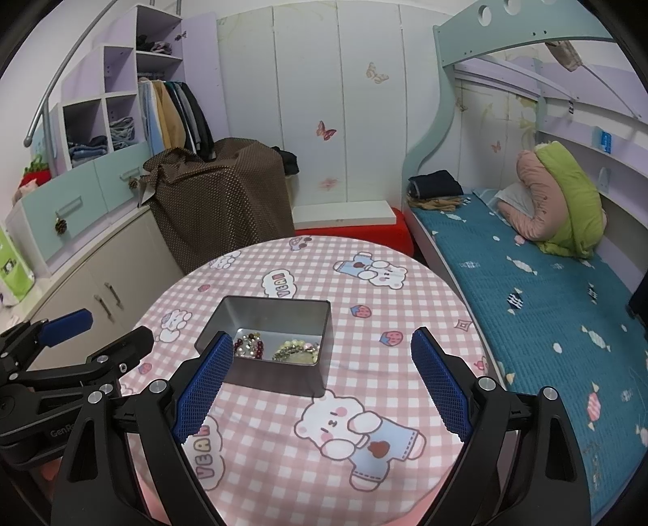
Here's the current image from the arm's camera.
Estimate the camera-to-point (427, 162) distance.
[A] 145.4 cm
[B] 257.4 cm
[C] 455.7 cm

A

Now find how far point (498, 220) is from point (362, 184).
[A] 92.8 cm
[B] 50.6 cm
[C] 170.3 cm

A

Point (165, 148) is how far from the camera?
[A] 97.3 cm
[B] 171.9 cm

A

